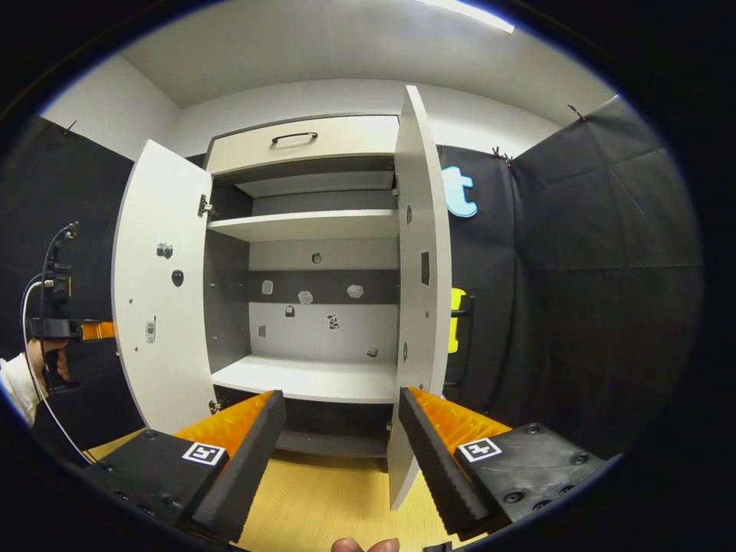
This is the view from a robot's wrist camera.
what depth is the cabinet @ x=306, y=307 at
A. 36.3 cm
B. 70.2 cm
A

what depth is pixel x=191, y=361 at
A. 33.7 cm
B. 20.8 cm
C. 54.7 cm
B

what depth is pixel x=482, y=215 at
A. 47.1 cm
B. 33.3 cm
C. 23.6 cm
A

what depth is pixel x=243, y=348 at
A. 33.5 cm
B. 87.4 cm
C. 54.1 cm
A

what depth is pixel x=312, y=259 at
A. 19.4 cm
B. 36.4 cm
B

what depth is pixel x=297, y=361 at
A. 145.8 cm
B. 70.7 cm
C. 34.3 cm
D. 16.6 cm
C

